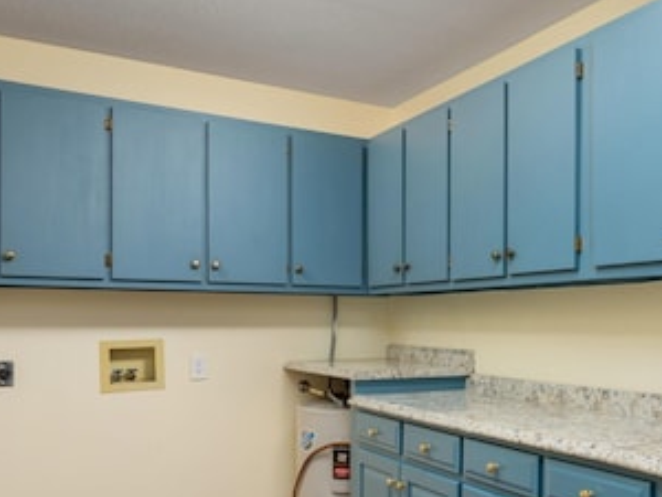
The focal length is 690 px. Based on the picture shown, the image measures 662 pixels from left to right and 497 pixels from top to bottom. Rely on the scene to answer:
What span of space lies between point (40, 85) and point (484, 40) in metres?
2.02

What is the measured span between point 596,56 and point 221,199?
6.27 feet

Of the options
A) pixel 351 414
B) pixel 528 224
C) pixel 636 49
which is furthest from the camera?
pixel 351 414

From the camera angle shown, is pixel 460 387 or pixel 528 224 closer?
pixel 528 224

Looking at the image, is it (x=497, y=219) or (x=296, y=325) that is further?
(x=296, y=325)

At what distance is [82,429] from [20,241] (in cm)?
93

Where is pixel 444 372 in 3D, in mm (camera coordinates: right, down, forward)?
(559, 608, 3274)

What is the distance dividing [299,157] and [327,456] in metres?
1.50

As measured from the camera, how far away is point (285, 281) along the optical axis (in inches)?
139

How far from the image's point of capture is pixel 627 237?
6.64ft

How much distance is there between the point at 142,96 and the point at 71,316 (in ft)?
3.71

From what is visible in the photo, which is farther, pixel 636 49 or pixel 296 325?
pixel 296 325

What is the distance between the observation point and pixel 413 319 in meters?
3.86

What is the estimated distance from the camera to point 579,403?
99.4 inches

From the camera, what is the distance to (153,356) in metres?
3.58

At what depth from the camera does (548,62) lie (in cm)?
242

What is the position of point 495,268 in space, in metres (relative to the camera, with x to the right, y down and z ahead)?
(0.65, 0.08, 2.65)

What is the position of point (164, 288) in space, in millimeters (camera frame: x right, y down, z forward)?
(-745, 198, 3335)

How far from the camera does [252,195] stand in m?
3.52

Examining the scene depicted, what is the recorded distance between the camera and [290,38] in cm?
327

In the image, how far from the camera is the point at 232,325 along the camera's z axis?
12.3ft

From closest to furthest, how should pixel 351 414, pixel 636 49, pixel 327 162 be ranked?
pixel 636 49
pixel 351 414
pixel 327 162

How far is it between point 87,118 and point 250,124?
28.2 inches
